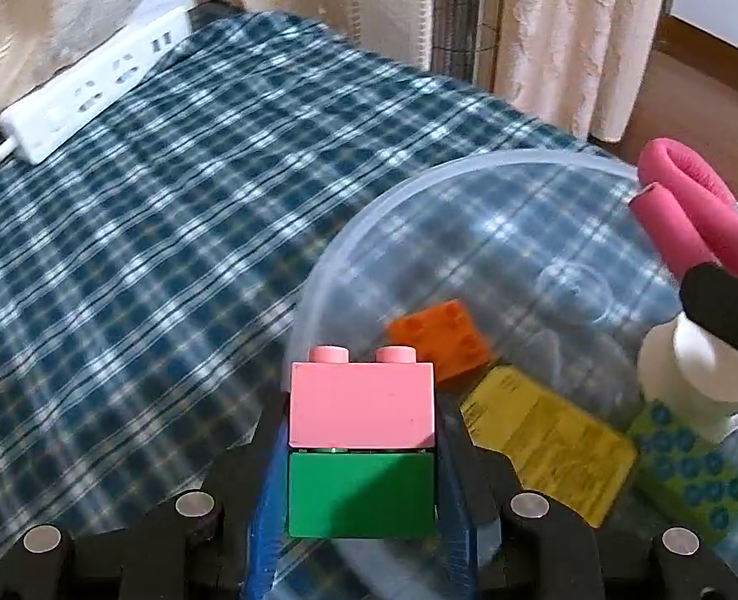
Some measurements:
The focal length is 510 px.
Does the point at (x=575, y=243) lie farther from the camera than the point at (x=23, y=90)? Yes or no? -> no
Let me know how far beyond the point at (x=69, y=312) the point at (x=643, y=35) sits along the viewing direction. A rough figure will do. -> 859 mm
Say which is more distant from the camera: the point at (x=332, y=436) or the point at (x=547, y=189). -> the point at (x=547, y=189)
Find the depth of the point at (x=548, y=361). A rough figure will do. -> 208 mm
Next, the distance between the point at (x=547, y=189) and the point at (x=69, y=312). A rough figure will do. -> 263 mm
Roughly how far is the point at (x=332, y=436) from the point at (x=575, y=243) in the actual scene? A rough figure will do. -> 191 mm
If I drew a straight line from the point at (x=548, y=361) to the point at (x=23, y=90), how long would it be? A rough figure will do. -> 382 mm
